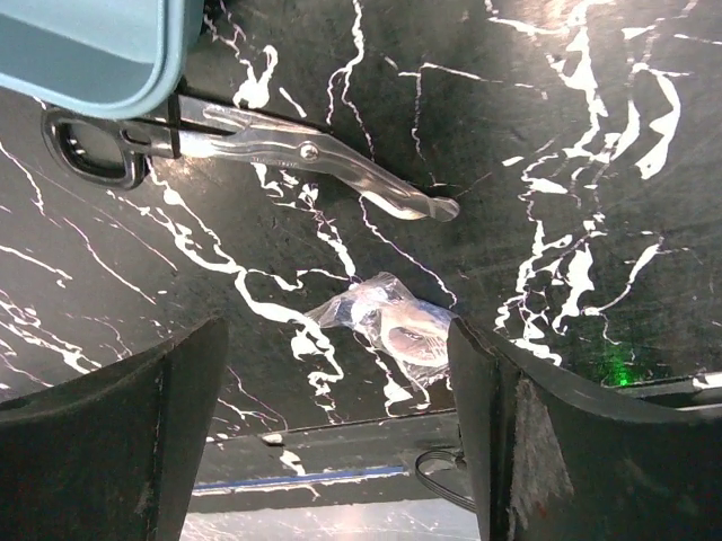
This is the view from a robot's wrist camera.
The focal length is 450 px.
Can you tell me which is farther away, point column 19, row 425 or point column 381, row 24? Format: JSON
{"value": "point column 381, row 24"}

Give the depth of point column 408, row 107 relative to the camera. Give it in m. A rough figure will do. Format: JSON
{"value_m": 0.14}

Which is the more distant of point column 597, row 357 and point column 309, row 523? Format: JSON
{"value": "point column 309, row 523"}

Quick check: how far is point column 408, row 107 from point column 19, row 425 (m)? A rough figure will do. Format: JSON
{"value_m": 0.12}

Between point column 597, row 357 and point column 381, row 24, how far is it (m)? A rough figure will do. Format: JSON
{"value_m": 0.18}

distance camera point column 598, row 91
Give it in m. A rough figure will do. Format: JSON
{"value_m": 0.13}

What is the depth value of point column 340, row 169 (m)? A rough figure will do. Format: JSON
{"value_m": 0.15}

